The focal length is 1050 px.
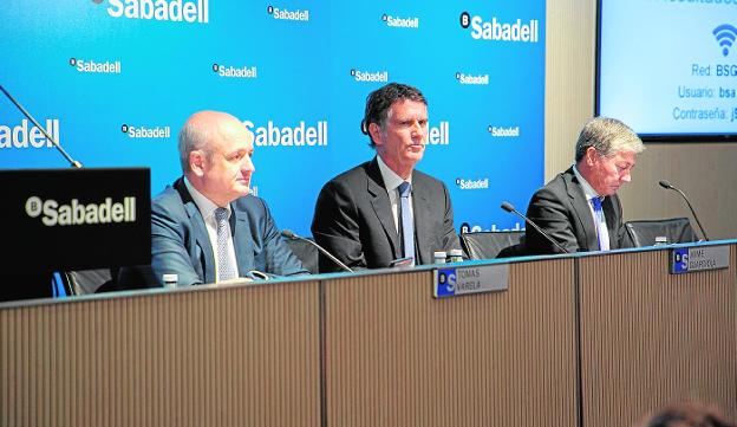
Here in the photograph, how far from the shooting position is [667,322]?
3027 millimetres

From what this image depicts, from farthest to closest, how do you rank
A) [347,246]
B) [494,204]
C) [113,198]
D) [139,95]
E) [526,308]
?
1. [494,204]
2. [139,95]
3. [347,246]
4. [526,308]
5. [113,198]

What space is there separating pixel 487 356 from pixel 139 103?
2.42 metres

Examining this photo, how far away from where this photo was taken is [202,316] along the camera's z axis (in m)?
2.20

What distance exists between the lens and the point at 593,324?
2875 millimetres

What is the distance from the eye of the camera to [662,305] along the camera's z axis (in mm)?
3014

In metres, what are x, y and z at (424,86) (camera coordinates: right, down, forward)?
(0.29, -0.66, 5.50)

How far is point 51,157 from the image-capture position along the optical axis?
4293 millimetres

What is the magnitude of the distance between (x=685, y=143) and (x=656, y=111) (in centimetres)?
48

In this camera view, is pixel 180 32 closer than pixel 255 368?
No

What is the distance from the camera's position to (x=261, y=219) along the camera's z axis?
362 centimetres

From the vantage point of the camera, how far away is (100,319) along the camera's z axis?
2061 mm

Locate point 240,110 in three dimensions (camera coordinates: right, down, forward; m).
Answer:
(-0.59, -0.47, 4.84)

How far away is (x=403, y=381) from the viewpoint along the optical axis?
2.52 m

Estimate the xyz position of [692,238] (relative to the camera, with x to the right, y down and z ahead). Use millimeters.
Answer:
(1514, 116, 4906)

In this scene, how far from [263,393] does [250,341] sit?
12cm

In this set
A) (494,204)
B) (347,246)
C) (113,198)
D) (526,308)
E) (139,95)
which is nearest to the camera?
(113,198)

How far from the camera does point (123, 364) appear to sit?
2.09 metres

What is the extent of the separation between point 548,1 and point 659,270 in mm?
3353

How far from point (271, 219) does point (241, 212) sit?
162 mm

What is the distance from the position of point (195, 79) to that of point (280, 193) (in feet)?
2.27

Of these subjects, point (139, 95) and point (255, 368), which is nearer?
point (255, 368)

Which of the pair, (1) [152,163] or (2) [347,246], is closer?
(2) [347,246]
